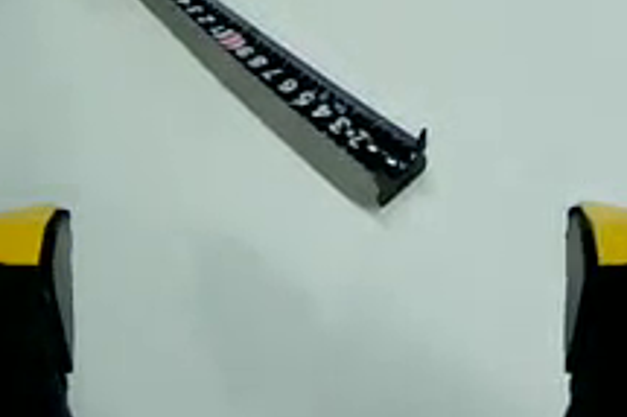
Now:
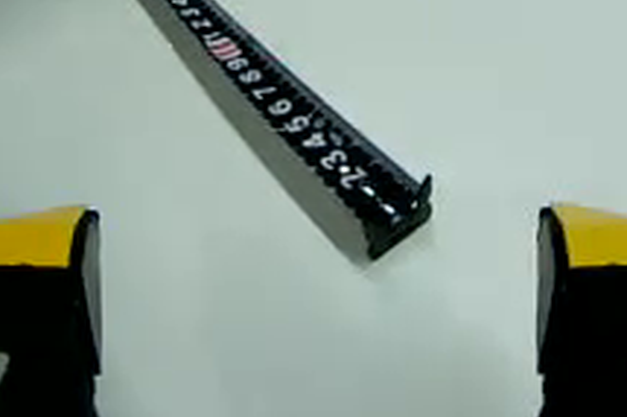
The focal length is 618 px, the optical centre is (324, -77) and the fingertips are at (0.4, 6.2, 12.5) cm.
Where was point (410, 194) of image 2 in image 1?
[409, 148]
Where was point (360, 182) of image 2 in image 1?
[364, 142]
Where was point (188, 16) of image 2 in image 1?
[193, 12]
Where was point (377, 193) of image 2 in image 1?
[381, 150]
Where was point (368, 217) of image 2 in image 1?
[377, 168]
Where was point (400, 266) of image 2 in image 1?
[406, 210]
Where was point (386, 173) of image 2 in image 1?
[386, 132]
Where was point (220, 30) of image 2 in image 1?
[224, 24]
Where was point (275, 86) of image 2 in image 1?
[281, 67]
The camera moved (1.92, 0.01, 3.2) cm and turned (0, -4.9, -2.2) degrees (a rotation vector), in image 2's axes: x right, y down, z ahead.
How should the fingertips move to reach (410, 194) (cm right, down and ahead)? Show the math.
In image 1: (409, 148)
Lens distortion: significant, but it mostly cancels in the depth
With the camera's turn undone = (409, 148) rotated by (0, 4.9, 2.2) degrees = (455, 156)
Shift in x = 455 - 410 = 45 px
Pixels from centre = 455 - 324 = 131 px
Depth = (focal length * move right - pixels from centre * move ahead) / shift = (618 * 1.92 - 131 * 3.2) / 45 = (1186.56 - 419.2) / 45 = 767.36 / 45 = 17.1 cm
Right of the camera ~ 2.6 cm
Down from the camera ~ 8.1 cm
From the fingertips = (right, down, depth) - fingertips = (2.6, 8.1, 17.1) - (0.4, 6.2, 12.5) = (2.2, 1.9, 4.6) cm
Between the fingers? no
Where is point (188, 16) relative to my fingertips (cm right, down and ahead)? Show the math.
In image 1: (193, 12)
Lens distortion: small
With the camera's turn undone = (193, 12) rotated by (0, 4.9, 2.2) degrees = (244, 7)
Shift in x = 244 - 188 = 56 px
Pixels from centre = 244 - 324 = -80 px
Depth = (focal length * move right - pixels from centre * move ahead) / shift = (618 * 1.92 - (-80) * 3.2) / 56 = (1186.56 - (-256)) / 56 = 1442.56 / 56 = 25.8 cm
Right of the camera ~ -5.9 cm
Down from the camera ~ 4.0 cm
From the fingertips = (right, down, depth) - fingertips = (-5.9, 4.0, 25.8) - (0.4, 6.2, 12.5) = (-6.3, -2.2, 13.3) cm
Between the fingers? no
